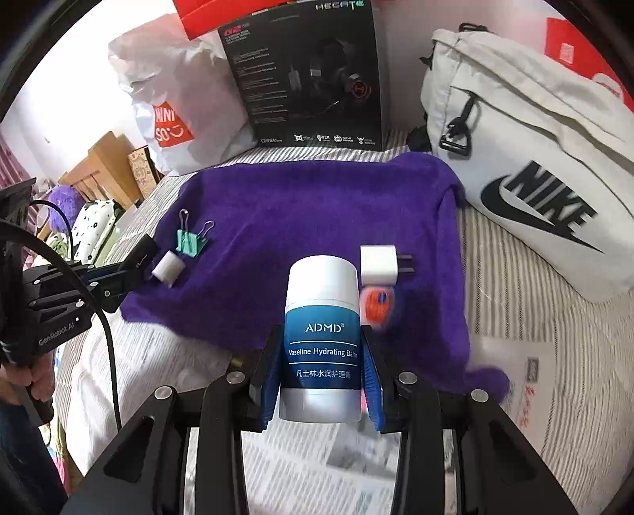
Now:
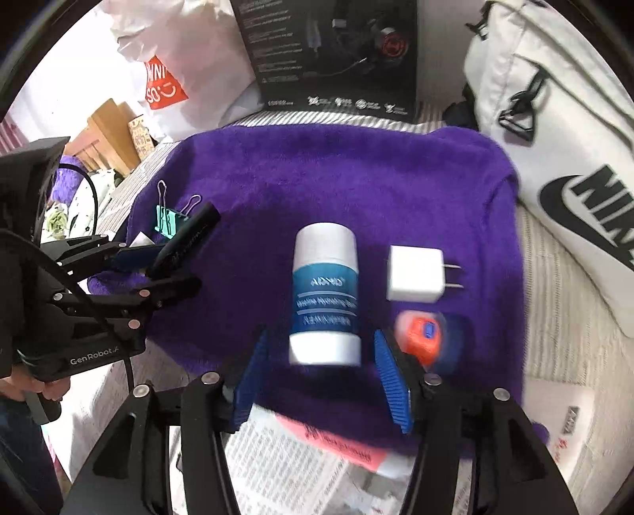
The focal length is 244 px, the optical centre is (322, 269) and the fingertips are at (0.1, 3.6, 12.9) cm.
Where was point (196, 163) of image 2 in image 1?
[206, 194]
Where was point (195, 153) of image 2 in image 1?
[205, 186]
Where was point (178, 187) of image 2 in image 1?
[194, 214]
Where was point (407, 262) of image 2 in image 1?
[371, 256]
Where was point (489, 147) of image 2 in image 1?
[436, 166]
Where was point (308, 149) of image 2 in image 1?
[298, 180]
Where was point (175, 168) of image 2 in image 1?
[190, 198]
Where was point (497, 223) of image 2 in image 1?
[443, 223]
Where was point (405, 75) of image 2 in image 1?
[371, 112]
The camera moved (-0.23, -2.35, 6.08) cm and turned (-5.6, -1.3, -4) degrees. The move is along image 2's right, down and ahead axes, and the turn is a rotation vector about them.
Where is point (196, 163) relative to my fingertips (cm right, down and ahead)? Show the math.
In image 1: (206, 194)
Lens distortion: too large to triangulate
Depth ≈ 23.5 cm
Right of the camera ≈ -14.5 cm
Down from the camera ≈ -12.3 cm
From the fingertips = (right, down, depth) - fingertips = (-14.5, -12.3, 23.5) - (0.1, 3.6, 12.9) = (-14.6, -15.9, 10.6) cm
Would the fingertips close on that exact spot? no
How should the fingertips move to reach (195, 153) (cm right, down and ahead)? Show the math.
In image 1: (205, 186)
Lens distortion: too large to triangulate
Depth ≈ 23.4 cm
Right of the camera ≈ -14.8 cm
Down from the camera ≈ -13.5 cm
From the fingertips = (right, down, depth) - fingertips = (-14.8, -13.5, 23.4) - (0.1, 3.6, 12.9) = (-14.9, -17.1, 10.5) cm
Would the fingertips close on that exact spot? no
